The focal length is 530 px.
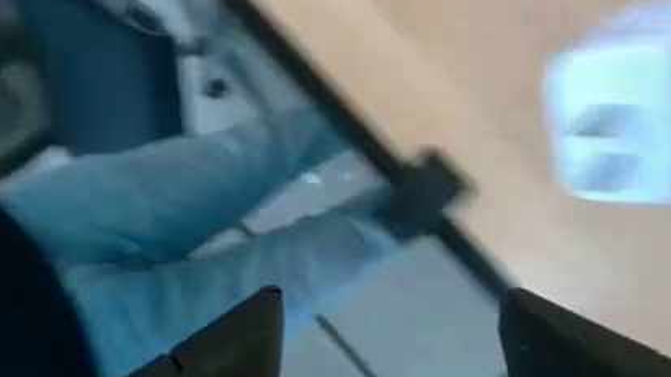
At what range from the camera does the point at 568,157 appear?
129 mm

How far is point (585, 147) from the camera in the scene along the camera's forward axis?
0.411 feet

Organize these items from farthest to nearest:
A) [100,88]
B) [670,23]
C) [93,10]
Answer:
[100,88] → [93,10] → [670,23]

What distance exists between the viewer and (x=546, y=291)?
218 mm

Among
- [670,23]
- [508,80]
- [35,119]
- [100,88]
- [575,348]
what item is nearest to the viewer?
[575,348]

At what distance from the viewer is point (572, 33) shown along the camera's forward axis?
162 mm

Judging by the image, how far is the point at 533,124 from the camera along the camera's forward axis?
7.29 inches

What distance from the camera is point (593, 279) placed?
20.0 cm

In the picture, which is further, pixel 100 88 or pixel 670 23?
pixel 100 88

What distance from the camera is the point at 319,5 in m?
0.221

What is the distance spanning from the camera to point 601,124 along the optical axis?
0.399ft

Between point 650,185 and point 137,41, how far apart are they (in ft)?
3.062

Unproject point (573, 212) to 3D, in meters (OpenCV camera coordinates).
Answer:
(0.087, 0.009, 0.191)

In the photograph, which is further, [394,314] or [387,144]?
[394,314]

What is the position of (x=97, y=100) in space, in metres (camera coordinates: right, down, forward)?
(-0.492, -0.180, 1.105)

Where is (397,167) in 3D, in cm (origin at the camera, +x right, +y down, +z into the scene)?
(2.8, -0.9, 23.7)

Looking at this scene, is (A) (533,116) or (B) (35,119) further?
(B) (35,119)

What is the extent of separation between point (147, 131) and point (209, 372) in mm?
1038

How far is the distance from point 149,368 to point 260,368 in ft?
0.061

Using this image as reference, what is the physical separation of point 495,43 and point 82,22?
989mm

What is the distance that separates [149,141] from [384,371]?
1.123 metres

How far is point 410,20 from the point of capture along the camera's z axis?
0.196 metres

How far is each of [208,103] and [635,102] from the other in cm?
158.4
